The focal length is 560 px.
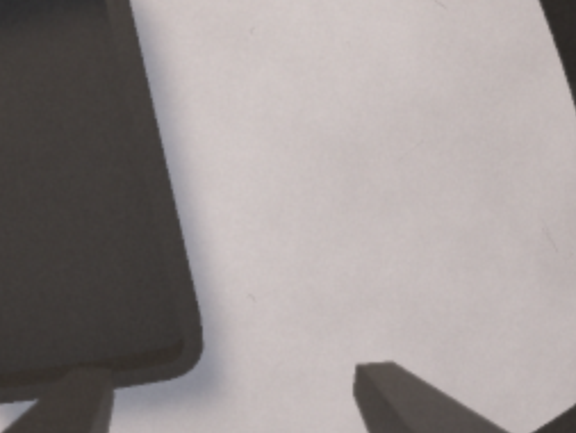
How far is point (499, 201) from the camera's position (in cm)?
18.3

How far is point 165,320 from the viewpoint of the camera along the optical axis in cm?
16.7

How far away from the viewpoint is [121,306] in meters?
0.163

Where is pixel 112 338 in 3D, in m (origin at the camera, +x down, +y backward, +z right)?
(0.038, -0.165, -0.053)

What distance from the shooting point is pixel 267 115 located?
162 millimetres

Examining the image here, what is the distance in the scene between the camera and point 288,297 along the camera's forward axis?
0.176 m

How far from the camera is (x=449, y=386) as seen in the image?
0.643 feet

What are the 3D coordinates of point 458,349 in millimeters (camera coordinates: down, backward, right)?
(47, -193, 62)

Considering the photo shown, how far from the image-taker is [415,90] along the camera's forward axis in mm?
169

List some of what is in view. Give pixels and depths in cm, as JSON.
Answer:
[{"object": "tray", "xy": [30, 174], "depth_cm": 14.9}]

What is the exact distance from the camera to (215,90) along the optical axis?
157mm
